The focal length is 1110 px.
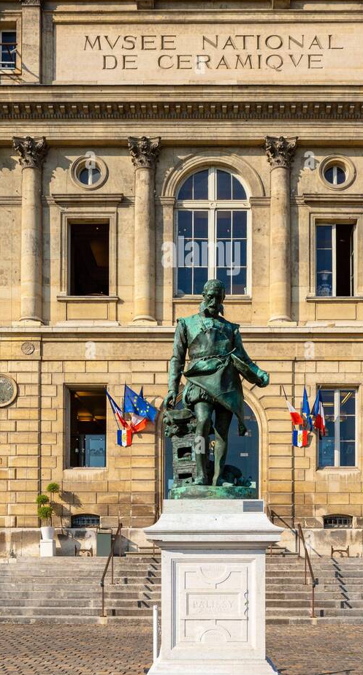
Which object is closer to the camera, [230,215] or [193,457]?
[193,457]

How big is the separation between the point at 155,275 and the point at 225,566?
20.2 m

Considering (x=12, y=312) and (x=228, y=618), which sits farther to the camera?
(x=12, y=312)

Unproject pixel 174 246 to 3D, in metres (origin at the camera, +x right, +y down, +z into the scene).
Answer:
(-0.19, -2.61, 31.93)

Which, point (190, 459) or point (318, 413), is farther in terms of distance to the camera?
point (318, 413)

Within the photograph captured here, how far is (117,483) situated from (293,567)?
5971 mm

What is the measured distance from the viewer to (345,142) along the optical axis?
104 ft

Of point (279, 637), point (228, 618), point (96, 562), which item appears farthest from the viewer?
point (96, 562)

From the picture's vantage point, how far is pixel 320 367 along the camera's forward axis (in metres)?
31.4

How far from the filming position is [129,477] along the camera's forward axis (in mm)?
31223

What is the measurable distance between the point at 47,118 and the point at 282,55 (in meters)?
7.07

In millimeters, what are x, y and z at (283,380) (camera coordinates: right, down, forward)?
(2853, 1220, 31318)

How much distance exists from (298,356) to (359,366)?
1761 millimetres

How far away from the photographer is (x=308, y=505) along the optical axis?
30952 millimetres

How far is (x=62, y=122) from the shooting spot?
31891mm

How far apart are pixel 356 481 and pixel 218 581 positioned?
19603mm

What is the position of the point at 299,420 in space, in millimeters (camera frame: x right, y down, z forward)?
(3223, 2255, 30386)

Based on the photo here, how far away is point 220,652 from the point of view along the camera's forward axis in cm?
1189

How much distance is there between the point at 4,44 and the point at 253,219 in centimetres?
891

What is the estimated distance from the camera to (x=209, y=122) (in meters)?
31.8

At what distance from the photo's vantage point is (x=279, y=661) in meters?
18.0

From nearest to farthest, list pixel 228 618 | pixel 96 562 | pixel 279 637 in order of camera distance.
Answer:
pixel 228 618
pixel 279 637
pixel 96 562

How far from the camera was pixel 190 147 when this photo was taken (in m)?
32.1
